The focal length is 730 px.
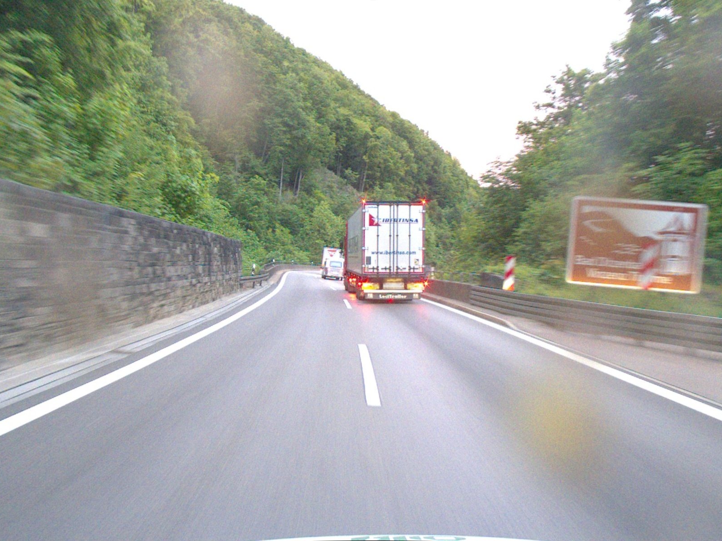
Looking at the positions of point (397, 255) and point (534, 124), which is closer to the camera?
point (397, 255)

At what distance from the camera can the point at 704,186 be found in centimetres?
2933

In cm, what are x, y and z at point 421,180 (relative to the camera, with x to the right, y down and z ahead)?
(233, -333, 2811)

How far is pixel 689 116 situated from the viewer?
131ft

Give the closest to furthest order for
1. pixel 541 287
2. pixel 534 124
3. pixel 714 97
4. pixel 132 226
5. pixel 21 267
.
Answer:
pixel 21 267, pixel 132 226, pixel 541 287, pixel 714 97, pixel 534 124

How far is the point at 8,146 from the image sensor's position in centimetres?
1537

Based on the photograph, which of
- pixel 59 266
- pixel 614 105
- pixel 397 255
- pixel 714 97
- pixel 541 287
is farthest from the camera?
pixel 614 105

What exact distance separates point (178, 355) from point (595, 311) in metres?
9.87

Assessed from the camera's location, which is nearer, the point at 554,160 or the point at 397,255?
the point at 397,255

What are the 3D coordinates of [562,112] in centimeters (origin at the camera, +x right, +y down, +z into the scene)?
(1849, -1393, 6674)

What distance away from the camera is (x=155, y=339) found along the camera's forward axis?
1534cm

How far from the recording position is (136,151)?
2769 cm

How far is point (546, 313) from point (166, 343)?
394 inches

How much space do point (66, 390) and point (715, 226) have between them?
26393 millimetres

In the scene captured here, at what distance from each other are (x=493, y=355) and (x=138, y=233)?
885cm

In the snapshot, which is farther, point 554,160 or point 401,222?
point 554,160

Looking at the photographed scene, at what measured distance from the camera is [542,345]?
14.7m

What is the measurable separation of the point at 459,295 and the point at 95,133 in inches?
596

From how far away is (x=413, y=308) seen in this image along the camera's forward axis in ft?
87.0

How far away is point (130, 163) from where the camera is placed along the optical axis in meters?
26.4

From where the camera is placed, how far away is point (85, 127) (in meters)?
24.2

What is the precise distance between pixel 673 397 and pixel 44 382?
8022 mm

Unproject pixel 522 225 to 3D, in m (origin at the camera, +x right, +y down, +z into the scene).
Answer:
(8.46, -2.26, 38.13)
